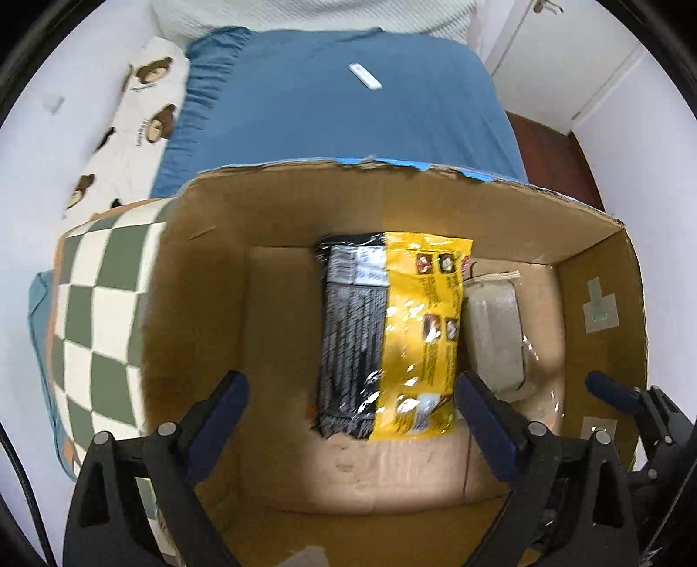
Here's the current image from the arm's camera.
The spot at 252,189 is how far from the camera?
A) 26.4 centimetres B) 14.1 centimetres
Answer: B) 14.1 centimetres
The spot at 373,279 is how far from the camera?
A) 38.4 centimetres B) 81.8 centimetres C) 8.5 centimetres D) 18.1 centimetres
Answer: D) 18.1 centimetres
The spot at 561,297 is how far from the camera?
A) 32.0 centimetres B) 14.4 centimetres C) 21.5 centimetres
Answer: C) 21.5 centimetres
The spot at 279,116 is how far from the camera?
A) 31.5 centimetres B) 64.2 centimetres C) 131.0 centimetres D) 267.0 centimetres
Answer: B) 64.2 centimetres
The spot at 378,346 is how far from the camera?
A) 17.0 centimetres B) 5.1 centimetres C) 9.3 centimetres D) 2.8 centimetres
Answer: A) 17.0 centimetres
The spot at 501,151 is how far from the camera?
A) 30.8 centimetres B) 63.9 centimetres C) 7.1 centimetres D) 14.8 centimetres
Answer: B) 63.9 centimetres
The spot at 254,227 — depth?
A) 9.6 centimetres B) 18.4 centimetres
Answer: B) 18.4 centimetres
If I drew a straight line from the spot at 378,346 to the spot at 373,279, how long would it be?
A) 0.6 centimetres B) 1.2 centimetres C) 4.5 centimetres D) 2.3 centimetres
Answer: C) 4.5 centimetres
